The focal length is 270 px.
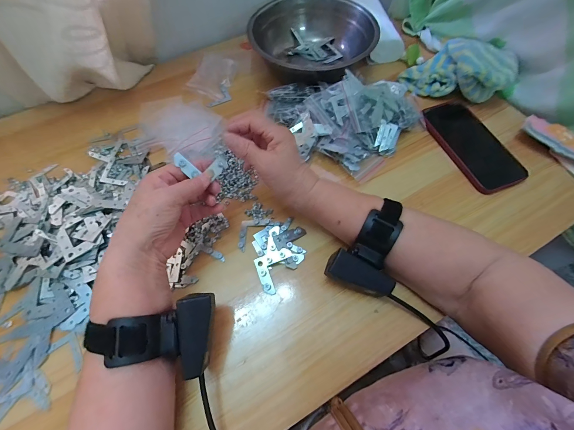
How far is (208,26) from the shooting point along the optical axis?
532 millimetres

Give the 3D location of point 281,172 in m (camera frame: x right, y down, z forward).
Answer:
(-0.006, -0.045, 0.283)

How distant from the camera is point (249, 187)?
0.386 meters

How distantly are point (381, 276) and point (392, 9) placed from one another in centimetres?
59.1

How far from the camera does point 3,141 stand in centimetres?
43.4

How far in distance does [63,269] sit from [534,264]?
1.644 feet

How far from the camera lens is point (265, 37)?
0.477 metres

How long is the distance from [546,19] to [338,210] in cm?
43.7

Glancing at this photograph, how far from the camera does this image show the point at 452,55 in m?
0.461

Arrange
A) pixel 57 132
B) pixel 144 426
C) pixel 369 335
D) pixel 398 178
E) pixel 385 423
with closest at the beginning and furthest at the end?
pixel 385 423
pixel 144 426
pixel 369 335
pixel 398 178
pixel 57 132

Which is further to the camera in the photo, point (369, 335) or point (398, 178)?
point (398, 178)

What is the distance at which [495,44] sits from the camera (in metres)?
0.454

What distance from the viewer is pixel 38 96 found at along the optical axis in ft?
1.439

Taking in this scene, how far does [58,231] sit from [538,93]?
735 mm

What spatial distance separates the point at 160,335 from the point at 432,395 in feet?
0.716

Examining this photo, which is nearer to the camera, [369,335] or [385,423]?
[385,423]

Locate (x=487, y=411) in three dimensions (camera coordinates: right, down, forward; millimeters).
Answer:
(125, 123, 169)

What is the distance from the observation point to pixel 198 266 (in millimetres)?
333

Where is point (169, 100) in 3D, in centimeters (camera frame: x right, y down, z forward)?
(-19.7, -19.3, 45.7)

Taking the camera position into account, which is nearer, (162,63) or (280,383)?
(280,383)

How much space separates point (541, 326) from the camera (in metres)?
0.210

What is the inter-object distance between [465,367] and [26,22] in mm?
607

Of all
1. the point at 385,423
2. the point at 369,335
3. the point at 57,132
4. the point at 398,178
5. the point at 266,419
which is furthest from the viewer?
the point at 57,132
